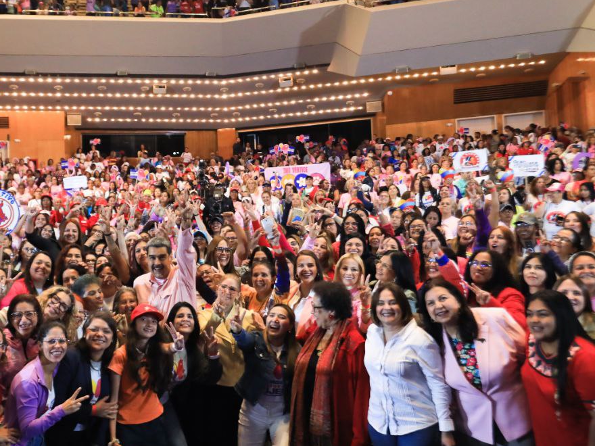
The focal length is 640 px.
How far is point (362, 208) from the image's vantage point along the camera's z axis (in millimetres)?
7507

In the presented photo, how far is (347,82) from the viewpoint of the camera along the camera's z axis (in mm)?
19714

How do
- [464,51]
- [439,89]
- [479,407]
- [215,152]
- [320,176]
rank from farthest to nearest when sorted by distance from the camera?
[215,152] → [439,89] → [464,51] → [320,176] → [479,407]

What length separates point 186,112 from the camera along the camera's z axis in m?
22.5

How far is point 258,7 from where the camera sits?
1769cm

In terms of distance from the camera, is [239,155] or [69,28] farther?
[239,155]

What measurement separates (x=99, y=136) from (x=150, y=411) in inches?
855

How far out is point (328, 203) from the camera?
8.55 metres

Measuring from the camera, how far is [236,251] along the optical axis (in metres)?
5.85

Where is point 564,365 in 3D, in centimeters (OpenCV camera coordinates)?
(124, 66, 313)

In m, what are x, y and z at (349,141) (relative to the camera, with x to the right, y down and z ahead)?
(1.80, -2.87, 22.72)

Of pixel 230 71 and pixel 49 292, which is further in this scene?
pixel 230 71

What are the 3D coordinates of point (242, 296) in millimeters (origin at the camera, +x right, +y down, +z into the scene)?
(-401, 535, 4653)

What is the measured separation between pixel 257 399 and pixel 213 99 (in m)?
18.1

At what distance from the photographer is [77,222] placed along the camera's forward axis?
19.7 ft

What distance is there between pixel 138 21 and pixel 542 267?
51.9 feet

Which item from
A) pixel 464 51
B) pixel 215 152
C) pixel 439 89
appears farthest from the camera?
pixel 215 152

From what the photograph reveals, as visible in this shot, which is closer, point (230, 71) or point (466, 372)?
point (466, 372)

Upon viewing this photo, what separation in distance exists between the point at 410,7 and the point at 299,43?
326cm

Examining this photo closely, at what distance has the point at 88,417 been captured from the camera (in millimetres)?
3608

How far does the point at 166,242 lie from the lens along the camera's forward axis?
4759mm

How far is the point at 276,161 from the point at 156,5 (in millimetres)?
6292

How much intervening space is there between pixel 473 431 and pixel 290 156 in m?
13.8
